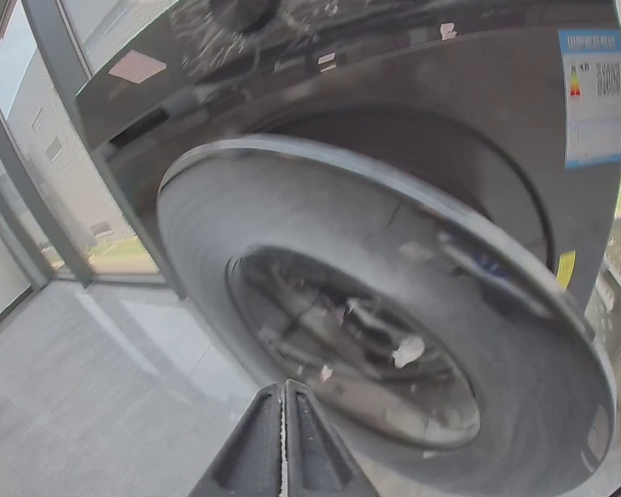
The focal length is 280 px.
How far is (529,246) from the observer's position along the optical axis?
237mm

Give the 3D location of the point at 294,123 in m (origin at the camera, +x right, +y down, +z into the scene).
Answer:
(-0.012, -0.109, 0.230)

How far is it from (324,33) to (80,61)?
1340 millimetres

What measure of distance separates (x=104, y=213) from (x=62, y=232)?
856 millimetres

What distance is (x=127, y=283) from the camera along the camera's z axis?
5.765 ft

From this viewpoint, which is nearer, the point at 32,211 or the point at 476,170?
the point at 476,170

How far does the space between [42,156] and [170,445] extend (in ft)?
6.619

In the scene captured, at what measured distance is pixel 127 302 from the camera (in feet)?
4.998

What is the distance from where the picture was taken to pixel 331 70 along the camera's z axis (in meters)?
0.192

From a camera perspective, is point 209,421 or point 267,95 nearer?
point 267,95

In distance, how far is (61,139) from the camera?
1183mm

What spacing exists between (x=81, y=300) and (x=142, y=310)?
3.330ft

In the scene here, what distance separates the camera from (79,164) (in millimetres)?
1262

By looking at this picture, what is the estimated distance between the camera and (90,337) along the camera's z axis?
4.313ft

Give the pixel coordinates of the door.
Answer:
[369,328]

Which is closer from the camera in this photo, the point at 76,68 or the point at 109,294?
the point at 76,68

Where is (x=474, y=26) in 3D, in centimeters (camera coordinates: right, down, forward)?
(11.9, -15.2, 14.5)

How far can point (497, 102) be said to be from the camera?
175 mm
